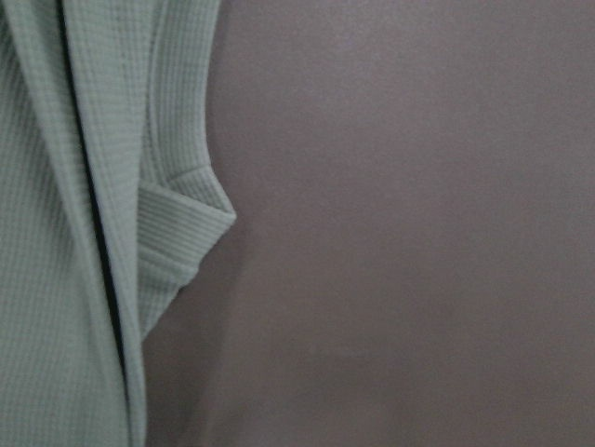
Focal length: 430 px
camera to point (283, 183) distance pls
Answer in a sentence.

Looking through the camera, point (283, 183) is about 14.6 centimetres away.

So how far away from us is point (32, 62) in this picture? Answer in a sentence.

Along the camera's viewing axis, point (32, 62) is 11.3 centimetres out.

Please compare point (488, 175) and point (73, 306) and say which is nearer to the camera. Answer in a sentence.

Of point (488, 175) and point (73, 306), the lower depth value goes to point (73, 306).

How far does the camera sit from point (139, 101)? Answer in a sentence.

The scene depth at point (139, 101) is 12.5 centimetres.

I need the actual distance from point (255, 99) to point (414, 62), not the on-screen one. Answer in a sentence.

A string stretched from point (255, 99) to point (414, 62) would measure 5.9 centimetres.

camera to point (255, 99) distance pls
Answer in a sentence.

Measured from the camera, point (255, 99) is 14.3 centimetres away.

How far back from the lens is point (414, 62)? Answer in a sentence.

In this image, the depth of point (414, 62) is roughly 15.3 centimetres.

